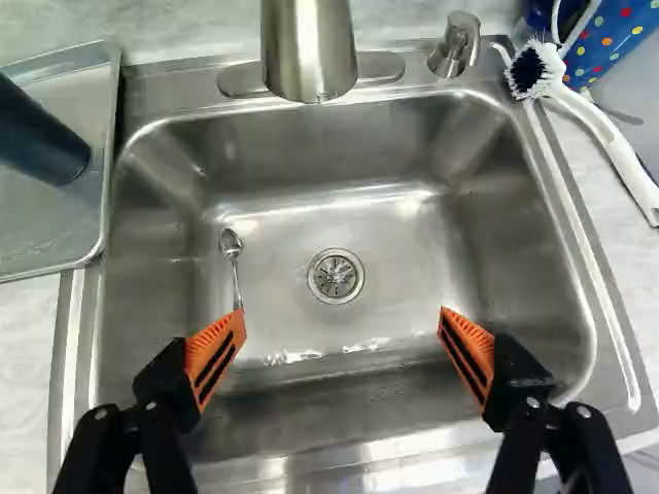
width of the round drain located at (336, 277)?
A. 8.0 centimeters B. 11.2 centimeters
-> B
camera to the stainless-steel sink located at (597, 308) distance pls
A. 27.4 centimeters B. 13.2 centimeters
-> A
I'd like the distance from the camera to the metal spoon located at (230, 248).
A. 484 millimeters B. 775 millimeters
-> A
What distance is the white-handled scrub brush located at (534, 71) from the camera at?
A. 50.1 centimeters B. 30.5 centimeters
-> B
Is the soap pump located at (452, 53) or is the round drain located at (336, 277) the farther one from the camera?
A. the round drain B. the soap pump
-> A
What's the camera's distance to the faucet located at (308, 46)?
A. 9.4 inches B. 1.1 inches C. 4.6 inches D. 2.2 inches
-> C
